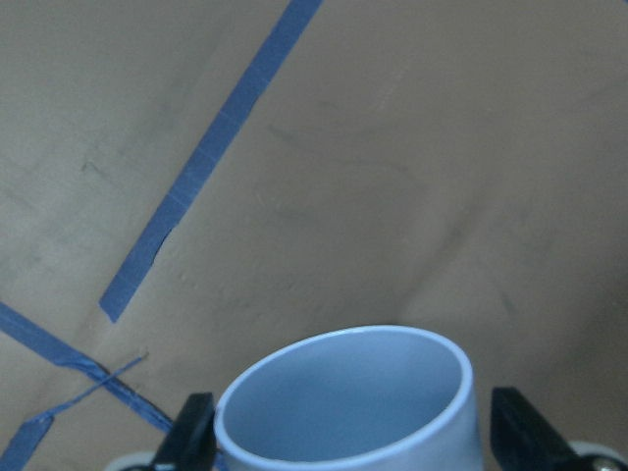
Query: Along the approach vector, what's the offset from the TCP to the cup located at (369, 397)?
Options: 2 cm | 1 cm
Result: 1 cm
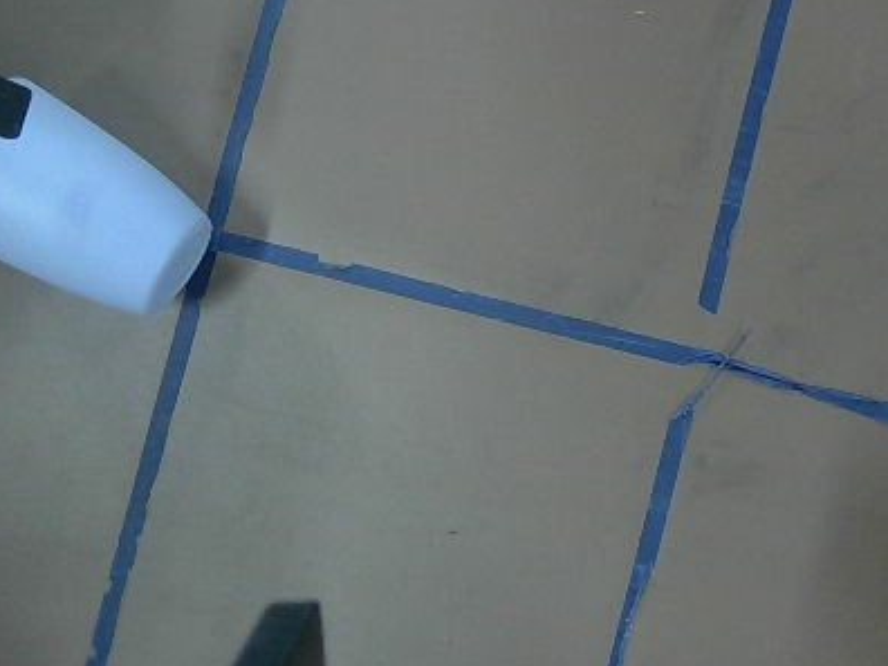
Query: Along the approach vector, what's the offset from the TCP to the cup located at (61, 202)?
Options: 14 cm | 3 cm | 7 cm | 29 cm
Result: 29 cm
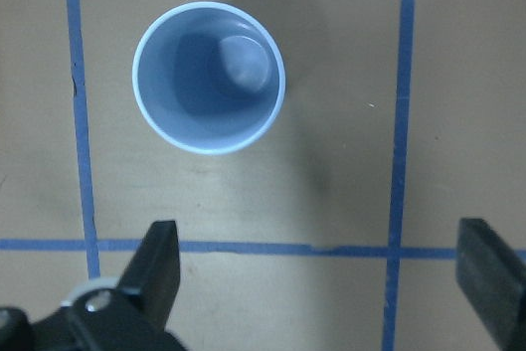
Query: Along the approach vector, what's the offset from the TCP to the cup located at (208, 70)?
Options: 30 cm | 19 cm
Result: 19 cm
